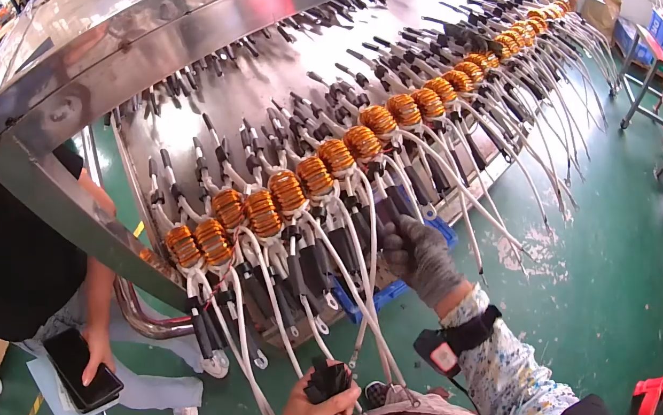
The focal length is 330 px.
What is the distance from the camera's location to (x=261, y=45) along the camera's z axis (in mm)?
814

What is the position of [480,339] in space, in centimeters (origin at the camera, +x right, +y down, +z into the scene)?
(17.6, 15.6, 33.4)

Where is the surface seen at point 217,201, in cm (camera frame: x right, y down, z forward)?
(-17.0, -0.7, 47.0)

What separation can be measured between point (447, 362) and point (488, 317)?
69mm

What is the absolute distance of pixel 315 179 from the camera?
1.577ft

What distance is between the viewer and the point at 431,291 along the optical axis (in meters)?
0.362

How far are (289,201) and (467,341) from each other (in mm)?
306

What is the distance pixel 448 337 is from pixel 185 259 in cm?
35.7

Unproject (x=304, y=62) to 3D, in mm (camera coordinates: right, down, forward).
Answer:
(-63, -374, 794)

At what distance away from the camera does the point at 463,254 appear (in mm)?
1438

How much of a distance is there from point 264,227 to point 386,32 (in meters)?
0.675

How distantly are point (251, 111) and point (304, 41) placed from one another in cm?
36.5

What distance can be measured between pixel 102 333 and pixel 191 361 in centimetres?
89.2

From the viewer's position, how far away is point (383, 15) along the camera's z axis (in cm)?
86.0

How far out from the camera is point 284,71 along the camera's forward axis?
0.781 metres

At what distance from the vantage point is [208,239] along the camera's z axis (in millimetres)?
434

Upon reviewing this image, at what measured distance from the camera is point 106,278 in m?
0.445

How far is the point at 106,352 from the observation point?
0.398 metres
